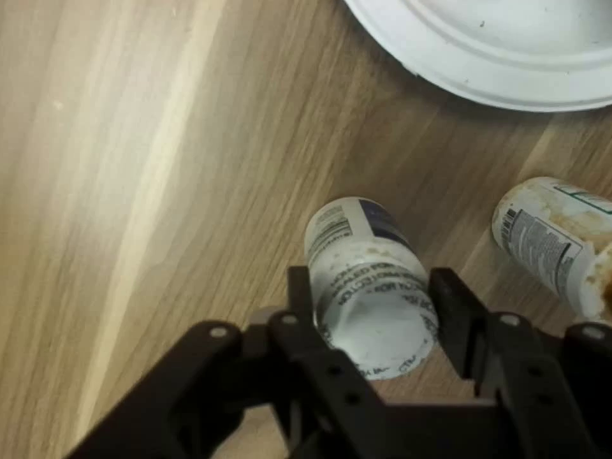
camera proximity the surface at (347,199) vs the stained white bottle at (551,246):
The stained white bottle at (551,246).
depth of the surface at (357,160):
8.6 inches.
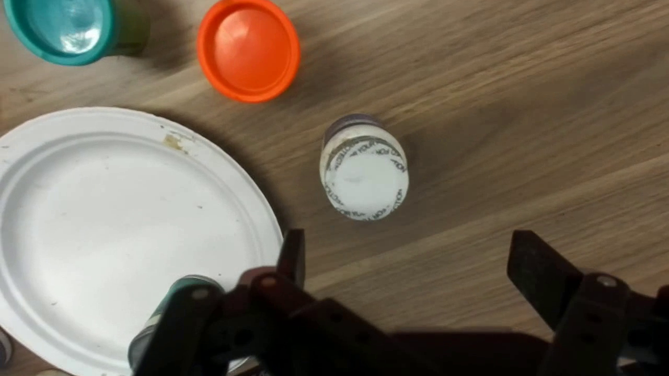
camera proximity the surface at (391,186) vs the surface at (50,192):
The surface at (391,186).
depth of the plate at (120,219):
10.7 inches.
